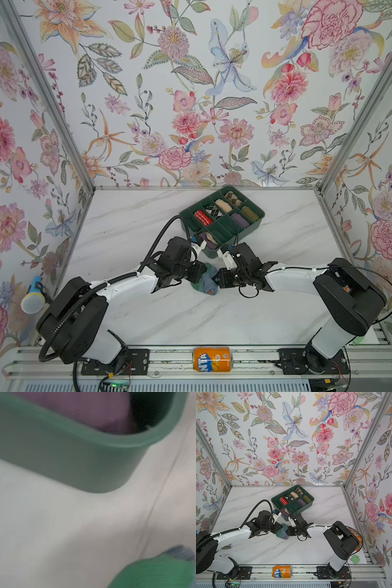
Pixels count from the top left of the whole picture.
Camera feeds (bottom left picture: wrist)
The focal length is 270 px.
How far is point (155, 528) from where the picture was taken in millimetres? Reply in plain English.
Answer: In camera coordinates, point (155, 528) has a depth of 178 millimetres.
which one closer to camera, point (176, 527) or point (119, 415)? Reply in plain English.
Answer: Of point (176, 527) and point (119, 415), the shallower in depth is point (119, 415).
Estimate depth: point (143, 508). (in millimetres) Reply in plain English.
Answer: Point (143, 508) lies at roughly 182 millimetres from the camera.
